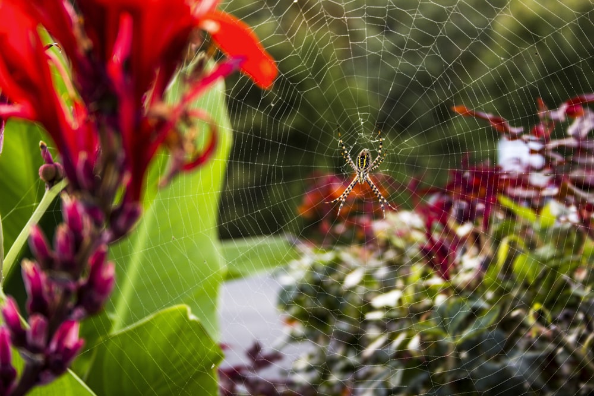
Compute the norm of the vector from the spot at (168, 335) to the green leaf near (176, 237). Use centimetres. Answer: 15.3
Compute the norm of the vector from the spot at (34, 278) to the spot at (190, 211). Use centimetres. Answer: 31.9
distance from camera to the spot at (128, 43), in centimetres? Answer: 35.2
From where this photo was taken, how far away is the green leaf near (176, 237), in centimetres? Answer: 67.4
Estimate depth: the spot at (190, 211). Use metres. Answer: 0.676
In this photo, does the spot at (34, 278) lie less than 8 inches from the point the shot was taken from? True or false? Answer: false
